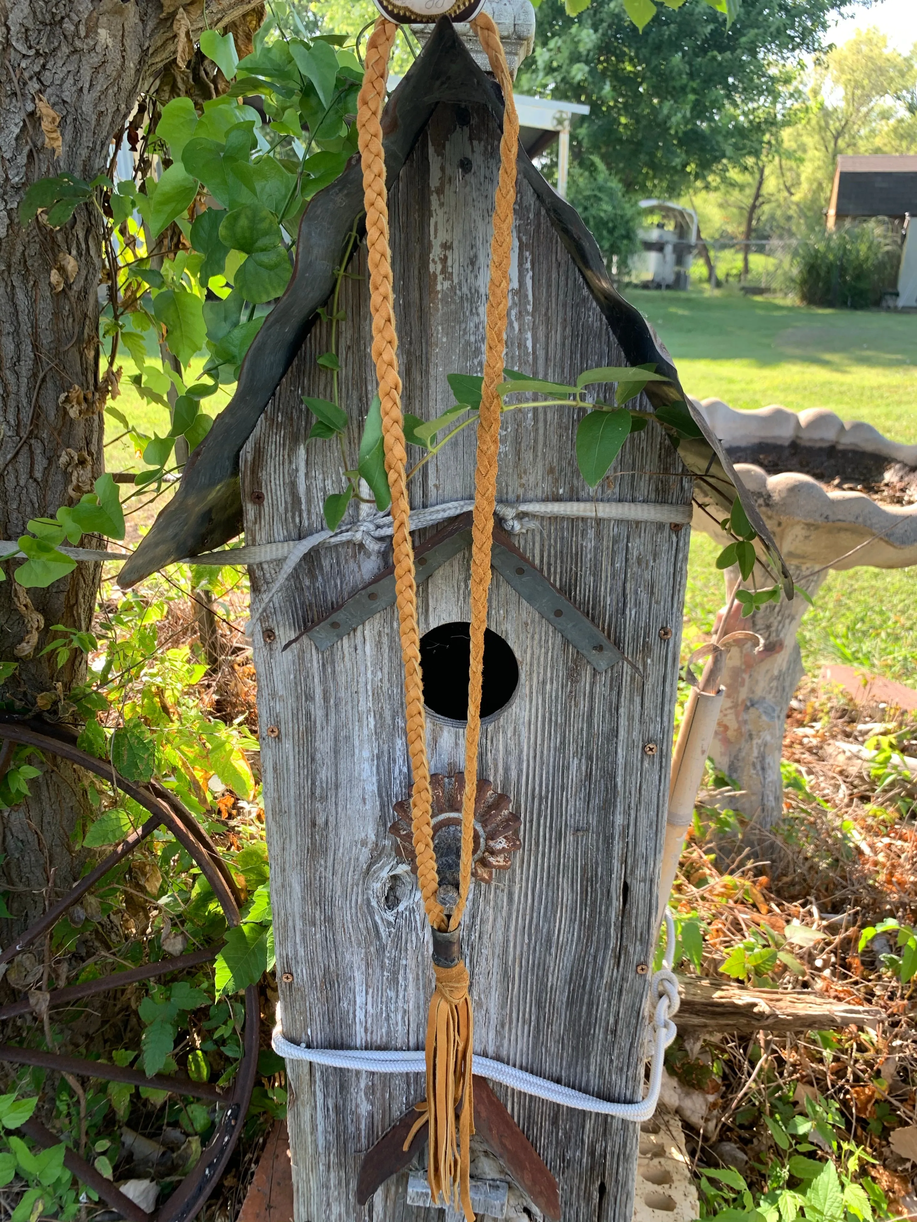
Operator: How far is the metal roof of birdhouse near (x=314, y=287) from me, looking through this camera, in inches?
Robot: 22.1 inches
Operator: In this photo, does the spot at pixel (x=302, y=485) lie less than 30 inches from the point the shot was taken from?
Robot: Yes
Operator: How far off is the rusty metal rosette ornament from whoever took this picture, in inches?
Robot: 26.3 inches
